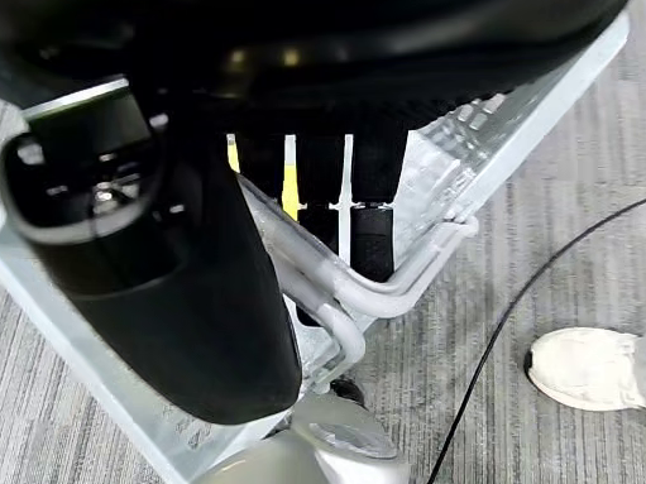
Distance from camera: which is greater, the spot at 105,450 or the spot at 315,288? the spot at 105,450
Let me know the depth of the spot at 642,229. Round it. 62 centimeters
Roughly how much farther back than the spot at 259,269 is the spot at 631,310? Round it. 53 centimeters
